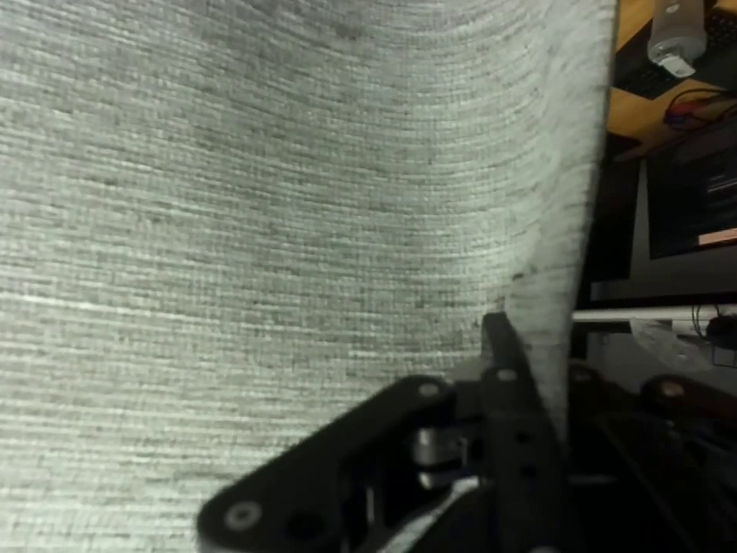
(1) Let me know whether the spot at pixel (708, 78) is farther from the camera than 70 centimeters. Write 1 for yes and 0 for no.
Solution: 1
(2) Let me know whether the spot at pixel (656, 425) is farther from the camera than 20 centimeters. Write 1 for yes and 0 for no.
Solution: 0
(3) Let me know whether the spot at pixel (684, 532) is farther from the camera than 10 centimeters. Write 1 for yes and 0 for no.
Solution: 0
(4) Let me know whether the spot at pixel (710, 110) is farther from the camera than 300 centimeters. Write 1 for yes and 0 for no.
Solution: 0
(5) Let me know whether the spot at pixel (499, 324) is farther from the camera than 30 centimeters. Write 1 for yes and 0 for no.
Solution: 0
